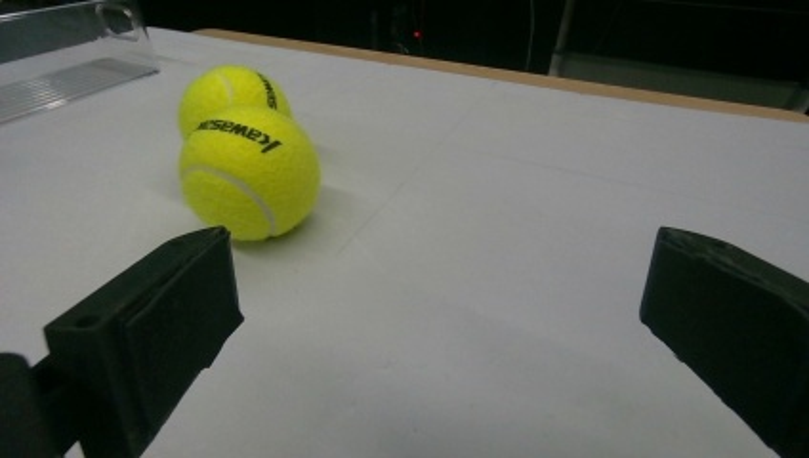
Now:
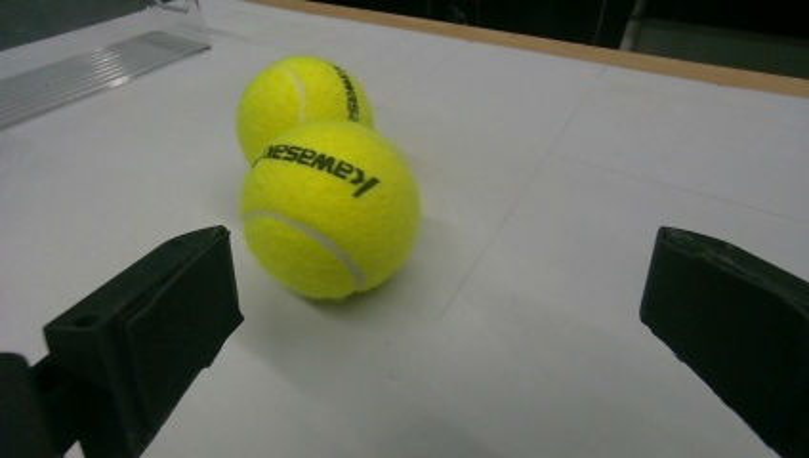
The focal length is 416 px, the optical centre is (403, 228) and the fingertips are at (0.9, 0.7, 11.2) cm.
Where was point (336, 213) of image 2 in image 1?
[248, 164]
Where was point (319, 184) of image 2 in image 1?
[235, 143]
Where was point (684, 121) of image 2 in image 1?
[550, 118]
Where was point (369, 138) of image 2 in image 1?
[275, 116]
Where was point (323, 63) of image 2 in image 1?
[248, 70]
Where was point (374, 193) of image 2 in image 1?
[277, 151]
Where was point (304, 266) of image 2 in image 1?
[226, 205]
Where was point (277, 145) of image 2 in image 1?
[206, 121]
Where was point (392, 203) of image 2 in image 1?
[291, 159]
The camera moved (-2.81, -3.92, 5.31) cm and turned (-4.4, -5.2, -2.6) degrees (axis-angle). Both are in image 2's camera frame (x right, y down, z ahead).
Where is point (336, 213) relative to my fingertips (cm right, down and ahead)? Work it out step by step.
In image 1: (248, 164)
Lens distortion: small
With the camera's turn undone = (248, 164) rotated by (4.4, 5.2, 2.6) degrees = (291, 127)
Disparity in y = 127 - 213 = -86 px
Pixels from centre = 127 - 228 = -101 px
Depth = (focal length * move down - pixels from centre * move ahead) / disparity = (416 * (-3.92) - (-101) * 5.31) / (-86) = (-1630.72 - (-536.31)) / (-86) = -1094.41 / (-86) = 12.7 cm
Right of the camera = (x - centre x) * depth / focal length = (336 - 403) * 12.7 / 416 = -2.0 cm
Down from the camera = (y - centre y) * depth / focal length = (213 - 228) * 12.7 / 416 = -0.5 cm
From the fingertips = (right, down, depth) - fingertips = (-2.0, -0.5, 12.7) - (0.9, 0.7, 11.2) = (-2.9, -1.2, 1.5) cm
If I closed now, would that point be between the fingertips? no
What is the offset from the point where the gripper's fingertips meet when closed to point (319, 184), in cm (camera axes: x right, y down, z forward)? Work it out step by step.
In image 1: (235, 143)
Lens distortion: small
With the camera's turn undone = (235, 143) rotated by (4.4, 5.2, 2.6) degrees = (279, 106)
Disparity in y = 106 - 184 = -78 px
Pixels from centre = 106 - 228 = -122 px
Depth = (focal length * move down - pixels from centre * move ahead) / disparity = (416 * (-3.92) - (-122) * 5.31) / (-78) = (-1630.72 - (-647.82)) / (-78) = -982.9 / (-78) = 12.6 cm
Right of the camera = (x - centre x) * depth / focal length = (319 - 403) * 12.6 / 416 = -2.5 cm
Down from the camera = (y - centre y) * depth / focal length = (184 - 228) * 12.6 / 416 = -1.3 cm
From the fingertips = (right, down, depth) - fingertips = (-2.5, -1.3, 12.6) - (0.9, 0.7, 11.2) = (-3.4, -2.0, 1.4) cm
If I closed now, would that point be between the fingertips? no
